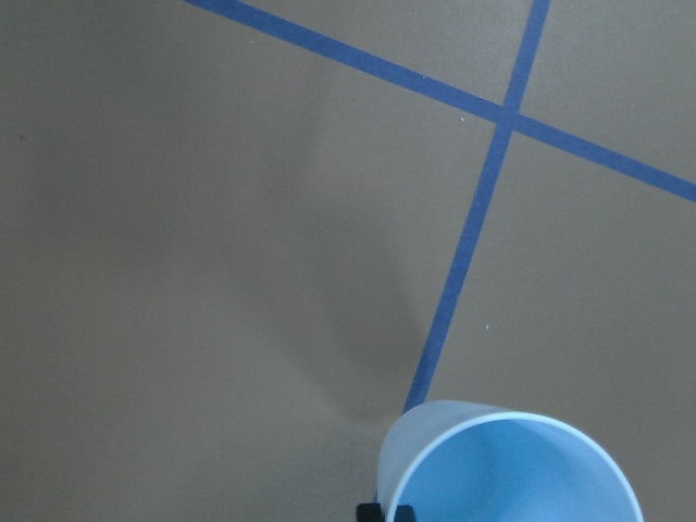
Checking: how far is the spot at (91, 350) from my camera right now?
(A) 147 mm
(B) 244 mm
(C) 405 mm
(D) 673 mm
(B) 244 mm
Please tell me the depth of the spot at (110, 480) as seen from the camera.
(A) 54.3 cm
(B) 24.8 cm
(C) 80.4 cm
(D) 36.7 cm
(B) 24.8 cm
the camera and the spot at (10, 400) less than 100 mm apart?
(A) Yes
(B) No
(B) No
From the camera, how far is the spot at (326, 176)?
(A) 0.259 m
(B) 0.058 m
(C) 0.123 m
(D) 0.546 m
(A) 0.259 m
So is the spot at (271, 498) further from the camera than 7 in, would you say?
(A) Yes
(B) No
(A) Yes
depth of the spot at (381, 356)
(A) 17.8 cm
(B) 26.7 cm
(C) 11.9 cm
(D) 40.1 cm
(B) 26.7 cm
